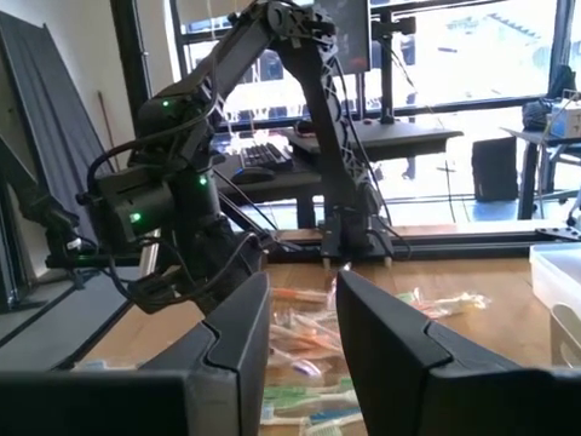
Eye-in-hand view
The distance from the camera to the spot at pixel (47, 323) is 235 cm.
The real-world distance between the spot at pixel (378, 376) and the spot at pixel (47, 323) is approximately 281 cm.
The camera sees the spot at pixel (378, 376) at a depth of 8 cm.
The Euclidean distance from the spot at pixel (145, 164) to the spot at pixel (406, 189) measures 353 cm.
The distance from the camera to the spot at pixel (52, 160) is 264 cm.
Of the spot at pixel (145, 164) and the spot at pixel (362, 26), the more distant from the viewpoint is the spot at pixel (362, 26).
